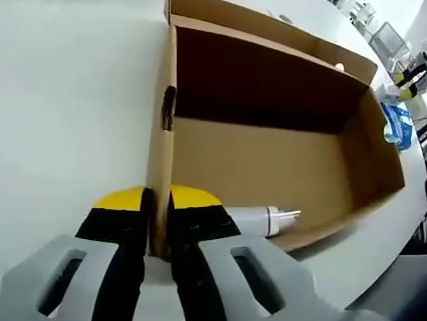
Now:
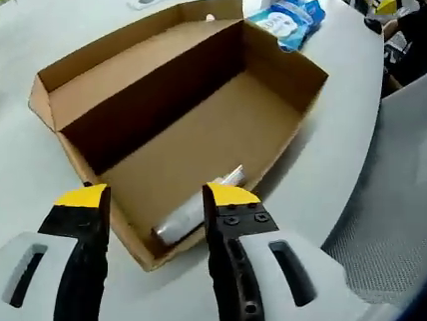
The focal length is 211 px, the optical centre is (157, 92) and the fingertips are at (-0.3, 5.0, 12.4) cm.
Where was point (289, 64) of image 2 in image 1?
[382, 155]
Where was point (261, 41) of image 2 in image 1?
[373, 117]
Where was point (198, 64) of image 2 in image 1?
[312, 90]
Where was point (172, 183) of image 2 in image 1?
[226, 175]
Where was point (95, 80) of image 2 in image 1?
[218, 29]
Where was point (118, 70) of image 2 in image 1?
[243, 35]
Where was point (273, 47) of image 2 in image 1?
[379, 130]
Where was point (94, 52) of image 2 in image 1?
[227, 13]
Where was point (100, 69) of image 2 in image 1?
[224, 28]
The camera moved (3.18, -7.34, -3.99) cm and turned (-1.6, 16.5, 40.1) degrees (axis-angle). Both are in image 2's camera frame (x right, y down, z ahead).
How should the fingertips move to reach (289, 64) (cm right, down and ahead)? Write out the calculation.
Same point in image 1: (382, 155)
Lens distortion: too large to triangulate
Depth ≈ 25.3 cm
Right of the camera ≈ 18.6 cm
Down from the camera ≈ -3.9 cm
Offset = (right, down, depth) − fingertips = (18.6, -3.9, 25.3) − (-0.3, 5.0, 12.4) = (18.9, -8.9, 12.9) cm
Would the fingertips close on that exact spot? no
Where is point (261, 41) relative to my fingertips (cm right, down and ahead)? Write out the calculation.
Same point in image 1: (373, 117)
Lens distortion: too large to triangulate
Depth ≈ 27.5 cm
Right of the camera ≈ 15.2 cm
Down from the camera ≈ -7.4 cm
Offset = (right, down, depth) − fingertips = (15.2, -7.4, 27.5) − (-0.3, 5.0, 12.4) = (15.5, -12.4, 15.1) cm
Would the fingertips close on that exact spot? no
